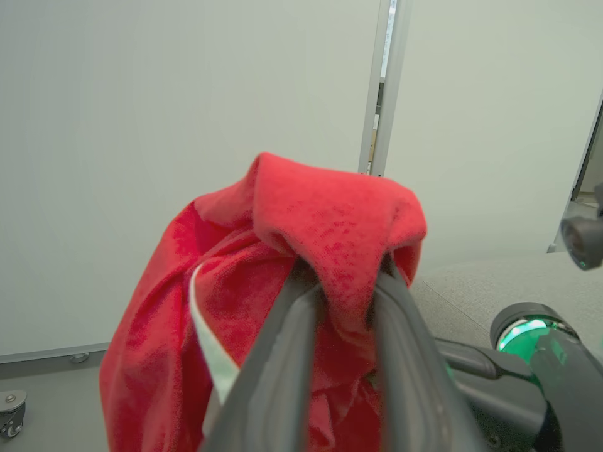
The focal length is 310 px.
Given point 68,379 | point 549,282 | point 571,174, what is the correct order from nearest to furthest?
point 549,282 → point 68,379 → point 571,174

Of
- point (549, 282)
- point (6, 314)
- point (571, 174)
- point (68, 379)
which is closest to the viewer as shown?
point (549, 282)

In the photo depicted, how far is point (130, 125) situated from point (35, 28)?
204mm

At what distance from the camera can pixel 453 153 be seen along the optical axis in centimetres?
88.5

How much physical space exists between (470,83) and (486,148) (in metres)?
0.22

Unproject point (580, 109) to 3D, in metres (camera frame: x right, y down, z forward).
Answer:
(1.038, -0.435, 1.001)

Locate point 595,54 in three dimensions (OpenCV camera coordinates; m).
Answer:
(1.055, -0.618, 0.940)

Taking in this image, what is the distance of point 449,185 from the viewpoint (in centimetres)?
92.3

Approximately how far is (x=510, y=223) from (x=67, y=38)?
1.34 meters

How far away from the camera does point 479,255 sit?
107.3cm

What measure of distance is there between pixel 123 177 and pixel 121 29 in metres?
0.27

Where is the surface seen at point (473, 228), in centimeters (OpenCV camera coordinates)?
(60.3, 1.1, 102.0)

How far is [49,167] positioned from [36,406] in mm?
496

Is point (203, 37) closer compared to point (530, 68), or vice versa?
point (203, 37)

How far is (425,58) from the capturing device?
2.488 feet

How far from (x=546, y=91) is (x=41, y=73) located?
1336mm

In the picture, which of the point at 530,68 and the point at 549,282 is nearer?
the point at 549,282

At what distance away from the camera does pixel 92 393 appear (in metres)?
0.71

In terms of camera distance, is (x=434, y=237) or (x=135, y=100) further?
(x=434, y=237)

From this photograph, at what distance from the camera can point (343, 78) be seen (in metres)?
0.71

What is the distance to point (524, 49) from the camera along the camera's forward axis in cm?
84.0

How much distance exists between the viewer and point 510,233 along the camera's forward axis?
1.10 metres

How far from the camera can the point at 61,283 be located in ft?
2.22
